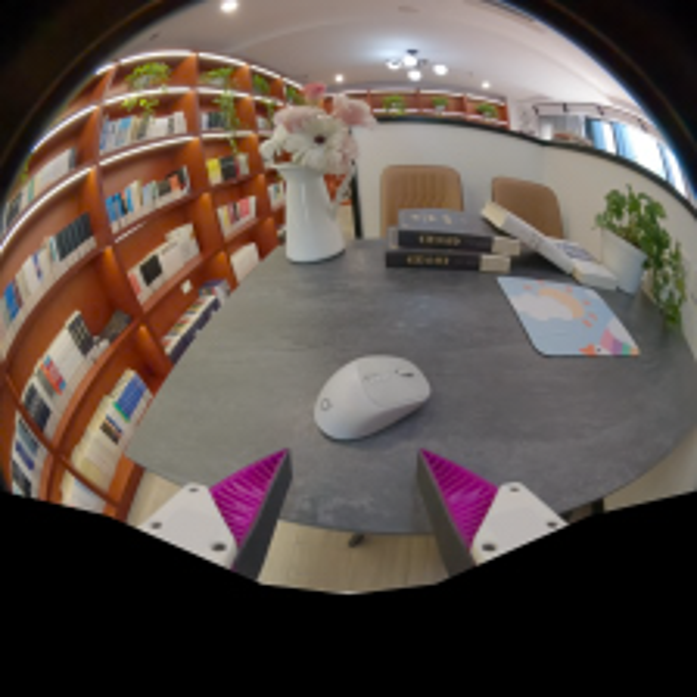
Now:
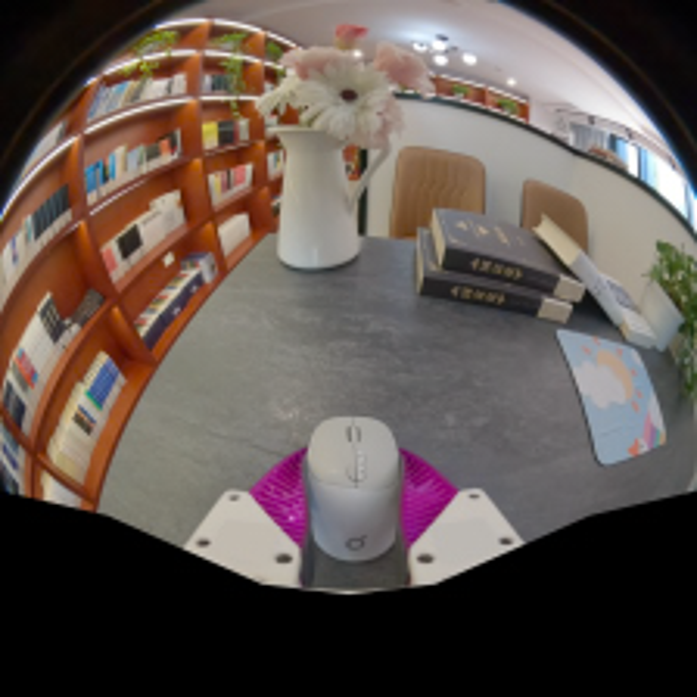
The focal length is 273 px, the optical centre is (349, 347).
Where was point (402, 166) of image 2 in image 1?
[386, 183]
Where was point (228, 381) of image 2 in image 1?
[258, 322]
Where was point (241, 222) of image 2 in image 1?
[250, 252]
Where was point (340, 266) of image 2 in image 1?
[330, 258]
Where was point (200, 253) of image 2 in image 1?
[215, 281]
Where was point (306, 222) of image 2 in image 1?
[304, 229]
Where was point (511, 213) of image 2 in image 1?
hidden
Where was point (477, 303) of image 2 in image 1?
[429, 266]
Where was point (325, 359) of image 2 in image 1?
[320, 304]
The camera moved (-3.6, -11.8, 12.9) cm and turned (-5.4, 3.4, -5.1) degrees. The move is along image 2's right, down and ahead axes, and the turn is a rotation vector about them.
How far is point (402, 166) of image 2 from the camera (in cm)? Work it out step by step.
In image 1: (386, 183)
Lens distortion: too large to triangulate
Depth by eye ≈ 94.1 cm
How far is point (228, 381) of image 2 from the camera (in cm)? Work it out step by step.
In image 1: (258, 322)
Lens distortion: too large to triangulate
Depth by eye ≈ 24.2 cm
